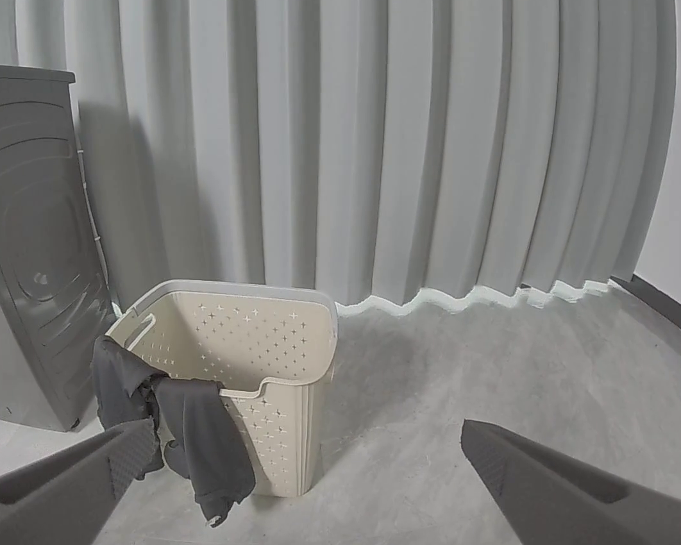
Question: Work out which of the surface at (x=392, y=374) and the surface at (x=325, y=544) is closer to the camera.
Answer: surface at (x=325, y=544)

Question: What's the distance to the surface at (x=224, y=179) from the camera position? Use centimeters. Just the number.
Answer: 95.3

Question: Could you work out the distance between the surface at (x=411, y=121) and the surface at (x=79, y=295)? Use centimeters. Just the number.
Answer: 107.5

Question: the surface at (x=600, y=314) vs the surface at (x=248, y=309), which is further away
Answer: surface at (x=600, y=314)

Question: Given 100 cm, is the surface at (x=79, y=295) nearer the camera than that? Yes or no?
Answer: Yes.

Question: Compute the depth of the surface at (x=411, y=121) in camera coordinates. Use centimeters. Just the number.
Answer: 97.1

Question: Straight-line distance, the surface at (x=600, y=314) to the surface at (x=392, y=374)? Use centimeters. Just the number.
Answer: 101.5

